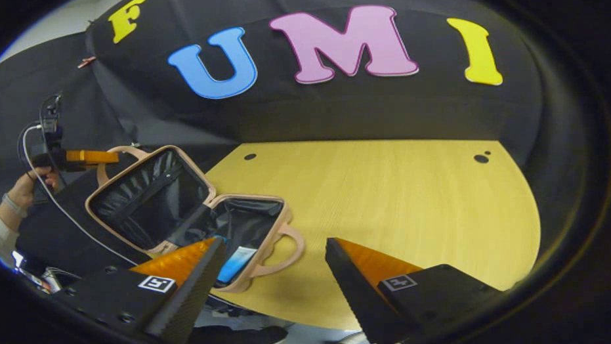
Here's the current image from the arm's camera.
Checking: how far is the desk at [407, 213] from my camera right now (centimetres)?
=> Roughly 43.0 cm.
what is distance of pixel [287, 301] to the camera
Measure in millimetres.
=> About 294 mm from the camera.
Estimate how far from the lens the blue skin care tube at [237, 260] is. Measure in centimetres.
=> 37.5 cm.
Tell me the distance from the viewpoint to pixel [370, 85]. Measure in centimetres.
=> 53.9 cm.
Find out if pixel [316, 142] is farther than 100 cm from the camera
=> Nope
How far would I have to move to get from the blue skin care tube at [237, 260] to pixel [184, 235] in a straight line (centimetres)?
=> They're about 15.7 cm apart.
